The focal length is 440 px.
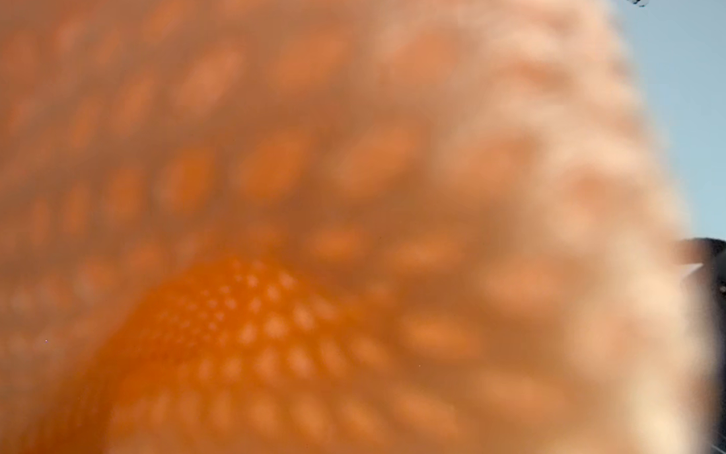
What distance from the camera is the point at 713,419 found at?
0.225 metres

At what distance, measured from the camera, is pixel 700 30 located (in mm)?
655

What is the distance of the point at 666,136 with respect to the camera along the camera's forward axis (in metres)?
0.669

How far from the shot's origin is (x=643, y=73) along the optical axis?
0.674 m

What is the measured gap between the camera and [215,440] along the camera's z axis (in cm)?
5.6

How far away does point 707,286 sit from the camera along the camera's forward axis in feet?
0.746
